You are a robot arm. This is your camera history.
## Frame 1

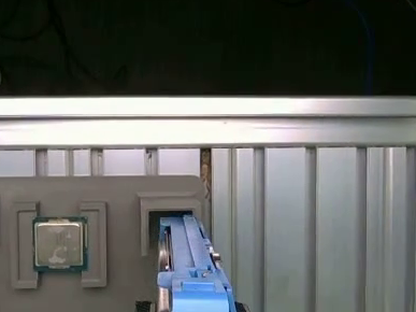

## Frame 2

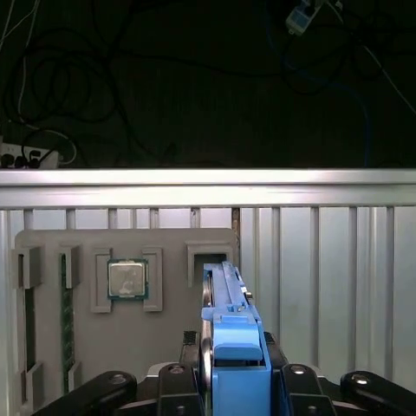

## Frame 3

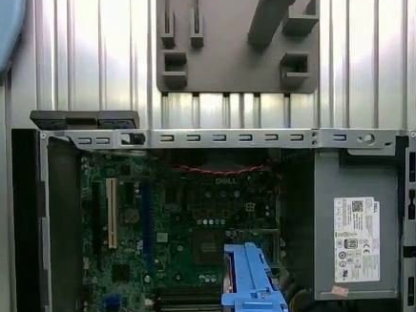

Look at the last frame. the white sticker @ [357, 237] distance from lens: 342 millimeters
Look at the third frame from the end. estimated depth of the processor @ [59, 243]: 287 millimeters
